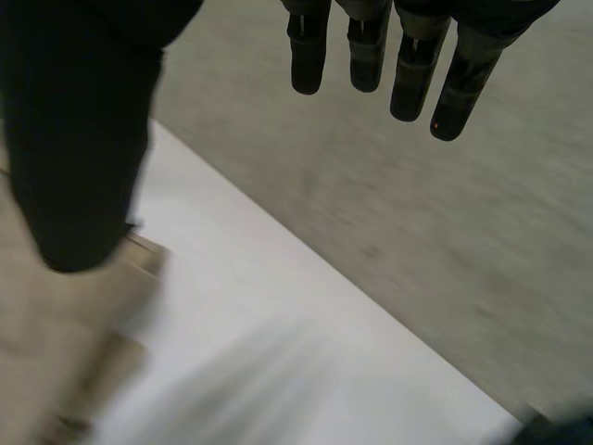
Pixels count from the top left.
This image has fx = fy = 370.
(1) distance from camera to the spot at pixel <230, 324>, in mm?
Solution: The camera is 405 millimetres from the spot at pixel <230, 324>.
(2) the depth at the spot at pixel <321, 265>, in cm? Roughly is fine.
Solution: Depth: 68 centimetres.
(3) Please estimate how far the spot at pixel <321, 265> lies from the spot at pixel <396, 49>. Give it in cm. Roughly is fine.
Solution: That's roughly 40 centimetres.
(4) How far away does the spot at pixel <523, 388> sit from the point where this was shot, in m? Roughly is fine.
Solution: Around 0.59 metres.
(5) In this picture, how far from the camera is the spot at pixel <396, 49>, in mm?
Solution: Approximately 618 millimetres.
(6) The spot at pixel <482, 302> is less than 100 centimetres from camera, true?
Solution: yep
